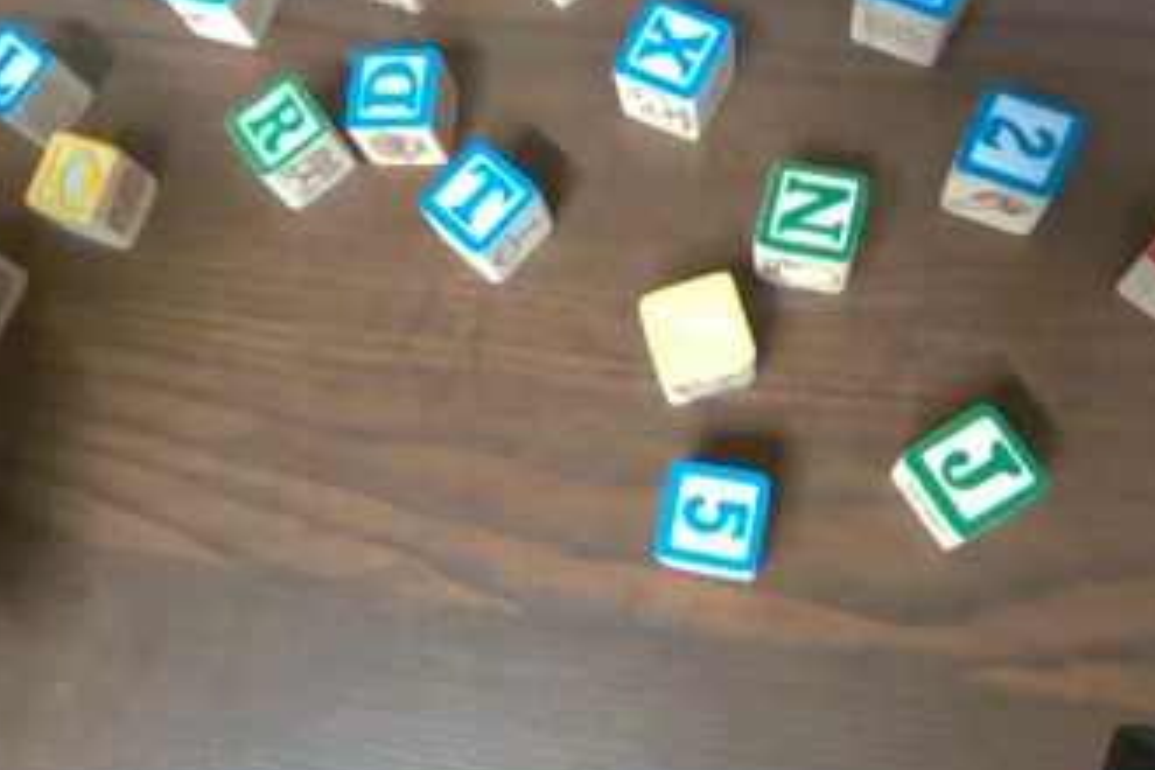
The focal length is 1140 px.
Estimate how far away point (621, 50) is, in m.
0.38
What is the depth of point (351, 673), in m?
0.39
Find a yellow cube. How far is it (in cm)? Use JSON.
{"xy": [694, 309], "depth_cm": 35.2}
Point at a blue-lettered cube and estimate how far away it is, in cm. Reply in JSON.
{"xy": [670, 64], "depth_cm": 37.0}
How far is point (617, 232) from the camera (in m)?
0.40
